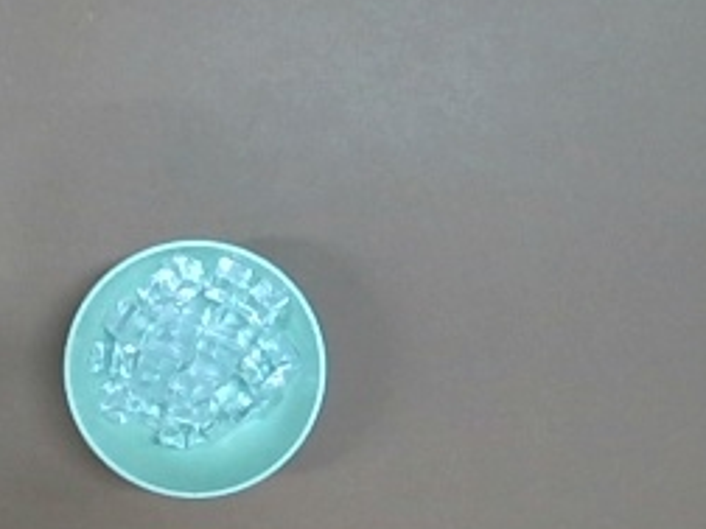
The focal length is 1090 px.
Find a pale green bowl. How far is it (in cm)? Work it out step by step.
Location: (233, 463)
Endpoints: (65, 369), (323, 369)
Apparent span = 323 - 65 = 258 px
Actual span ~ 13.5 cm
Distance from the camera = focal length * actual span / apparent span = 1090 * 13.5 / 258 = 57.0 cm
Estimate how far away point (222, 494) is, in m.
0.574
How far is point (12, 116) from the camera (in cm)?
59.0
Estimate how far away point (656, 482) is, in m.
0.624
